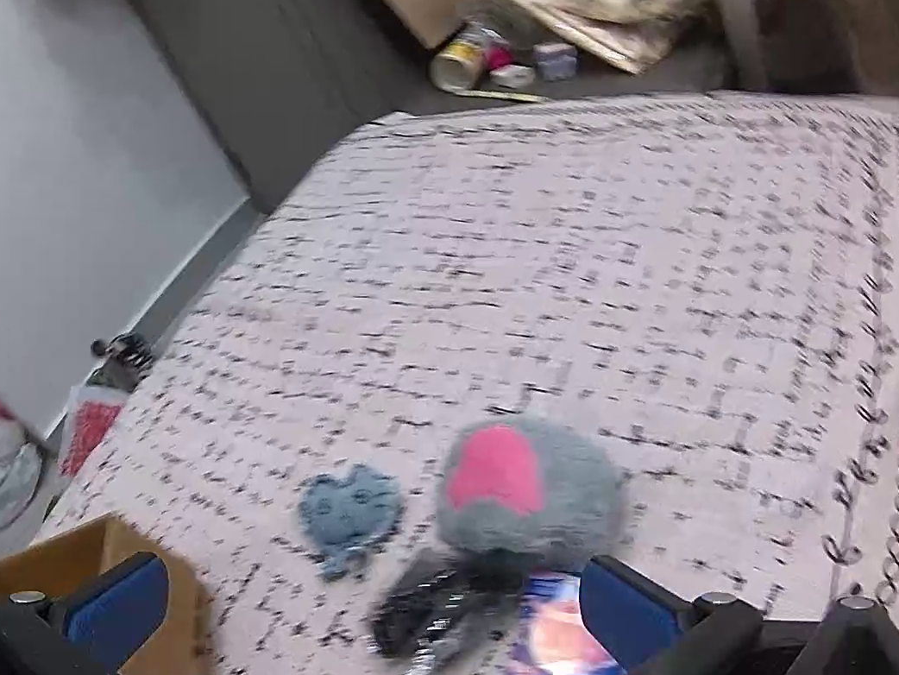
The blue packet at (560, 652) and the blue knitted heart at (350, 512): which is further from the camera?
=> The blue knitted heart.
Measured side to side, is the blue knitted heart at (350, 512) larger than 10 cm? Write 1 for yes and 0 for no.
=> 0
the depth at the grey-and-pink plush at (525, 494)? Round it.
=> 27 cm.
